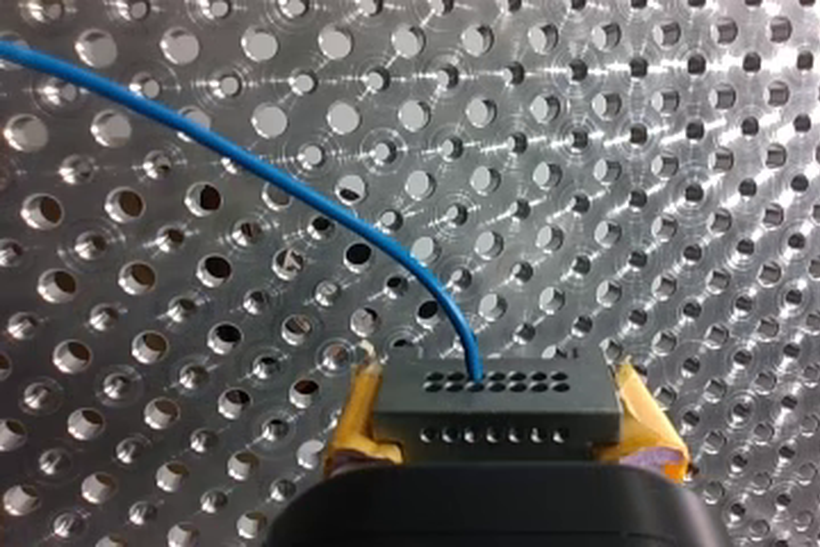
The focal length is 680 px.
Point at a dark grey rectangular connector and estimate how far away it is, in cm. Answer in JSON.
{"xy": [538, 413], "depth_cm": 11.9}
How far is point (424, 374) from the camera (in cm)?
13.0
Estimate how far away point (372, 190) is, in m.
0.201
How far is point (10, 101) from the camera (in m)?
0.174
